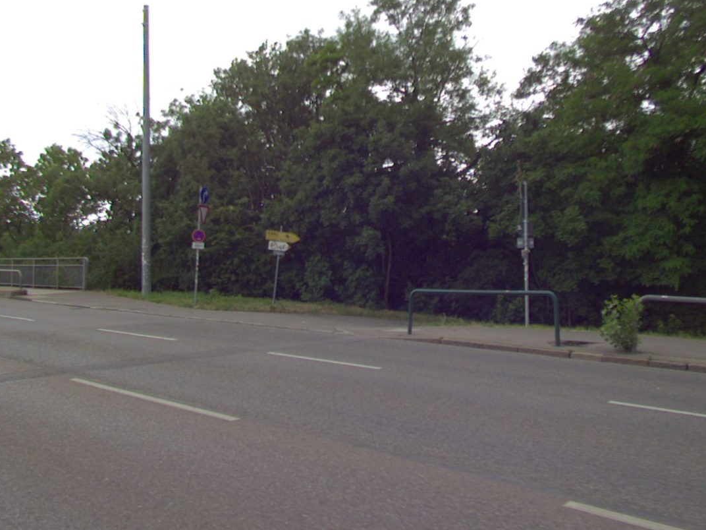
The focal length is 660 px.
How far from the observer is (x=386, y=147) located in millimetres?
22924

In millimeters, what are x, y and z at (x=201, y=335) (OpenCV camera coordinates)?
(-3082, 1372, 13282)

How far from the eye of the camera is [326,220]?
24.1 metres

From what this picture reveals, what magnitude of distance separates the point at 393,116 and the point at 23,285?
18.5m

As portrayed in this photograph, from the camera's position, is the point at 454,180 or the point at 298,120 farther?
the point at 298,120

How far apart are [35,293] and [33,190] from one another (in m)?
13.9

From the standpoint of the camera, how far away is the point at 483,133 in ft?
86.0

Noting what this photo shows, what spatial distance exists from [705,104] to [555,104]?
8.58 meters

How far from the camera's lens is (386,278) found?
27.0m

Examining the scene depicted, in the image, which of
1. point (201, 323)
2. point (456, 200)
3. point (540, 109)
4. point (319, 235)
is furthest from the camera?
point (540, 109)

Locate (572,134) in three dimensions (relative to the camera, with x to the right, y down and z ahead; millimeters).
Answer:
(8158, -4736, 24567)

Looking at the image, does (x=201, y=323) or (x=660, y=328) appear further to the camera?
(x=660, y=328)

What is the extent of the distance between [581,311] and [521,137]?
6500mm

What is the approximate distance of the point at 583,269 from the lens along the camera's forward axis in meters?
23.0

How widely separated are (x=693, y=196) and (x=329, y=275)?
1305 centimetres

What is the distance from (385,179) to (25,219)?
87.8 feet

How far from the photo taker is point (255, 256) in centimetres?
2797

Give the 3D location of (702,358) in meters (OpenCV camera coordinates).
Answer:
(4.98, 1.30, 9.60)

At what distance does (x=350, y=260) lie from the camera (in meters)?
26.8

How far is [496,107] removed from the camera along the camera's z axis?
89.1 feet

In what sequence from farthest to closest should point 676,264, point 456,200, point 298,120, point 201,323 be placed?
point 298,120, point 456,200, point 676,264, point 201,323

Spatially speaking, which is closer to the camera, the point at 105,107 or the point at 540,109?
the point at 540,109

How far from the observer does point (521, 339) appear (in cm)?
1204
